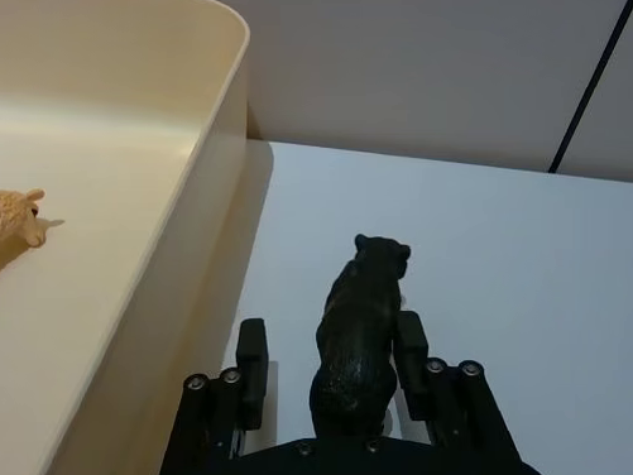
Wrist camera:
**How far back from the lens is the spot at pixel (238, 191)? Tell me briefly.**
Somewhere near 267 mm.

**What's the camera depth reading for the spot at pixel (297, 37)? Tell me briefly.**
It's about 268 mm away.

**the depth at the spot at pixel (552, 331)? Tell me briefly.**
Its depth is about 223 mm.

